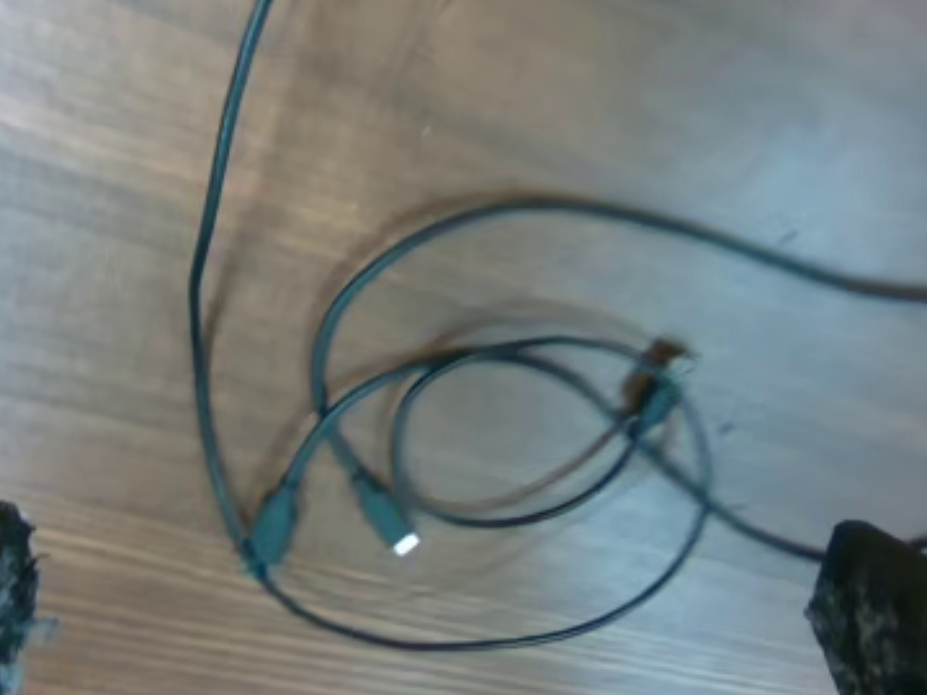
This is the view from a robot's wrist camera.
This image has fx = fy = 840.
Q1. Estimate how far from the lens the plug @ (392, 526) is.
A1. around 31.3 cm

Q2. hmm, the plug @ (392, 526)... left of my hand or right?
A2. left

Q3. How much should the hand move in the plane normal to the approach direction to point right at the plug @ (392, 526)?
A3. left by 1.6 cm, then down by 15.5 cm

